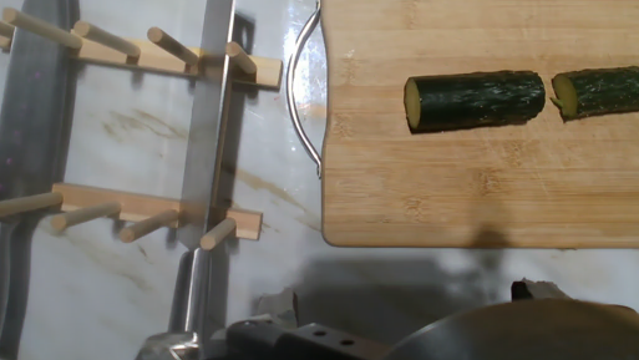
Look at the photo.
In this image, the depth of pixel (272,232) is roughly 42.8 cm.
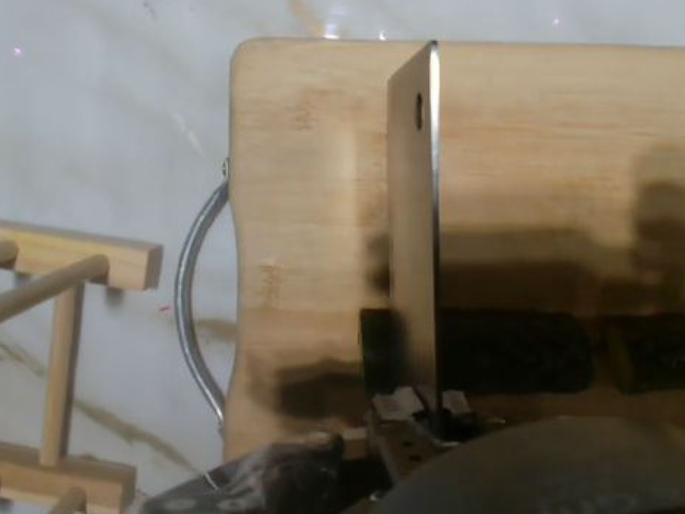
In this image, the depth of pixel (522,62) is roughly 27.8 cm.
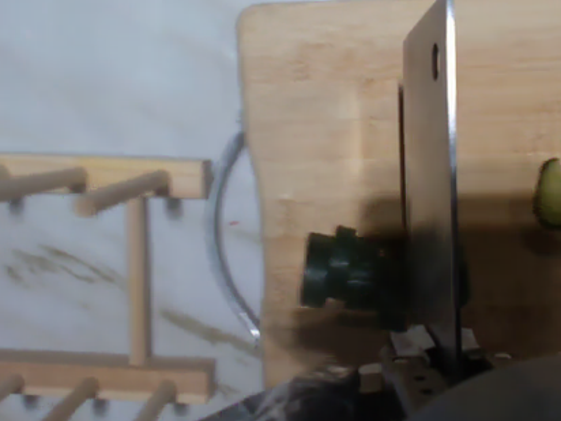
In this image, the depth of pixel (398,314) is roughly 29.0 cm.
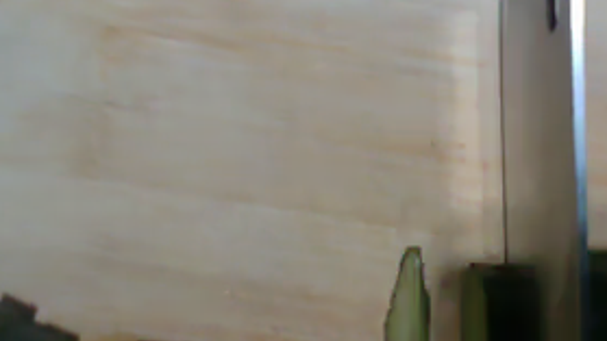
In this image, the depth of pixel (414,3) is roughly 22.8 cm.
